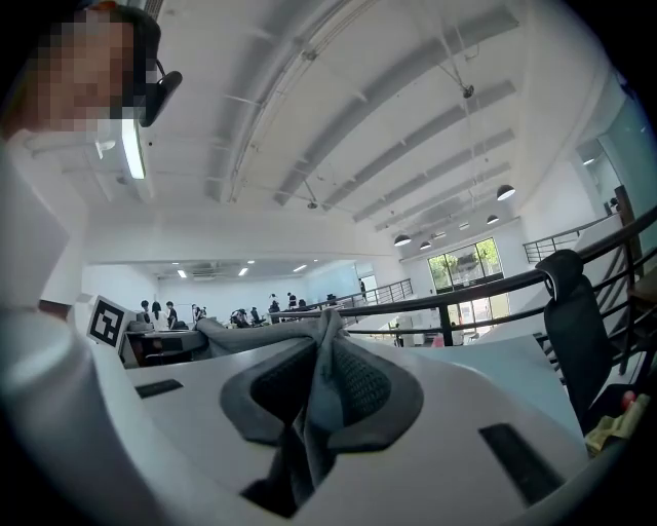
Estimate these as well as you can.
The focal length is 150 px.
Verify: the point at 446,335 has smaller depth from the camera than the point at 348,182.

Yep

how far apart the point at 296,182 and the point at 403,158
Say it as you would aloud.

Nine feet

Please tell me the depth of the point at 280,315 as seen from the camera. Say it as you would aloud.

Nine feet

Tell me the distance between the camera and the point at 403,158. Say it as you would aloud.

Ten feet

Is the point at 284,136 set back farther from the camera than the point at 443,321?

Yep

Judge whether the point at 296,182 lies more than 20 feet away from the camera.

Nope

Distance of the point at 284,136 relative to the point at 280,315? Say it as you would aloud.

Ten feet

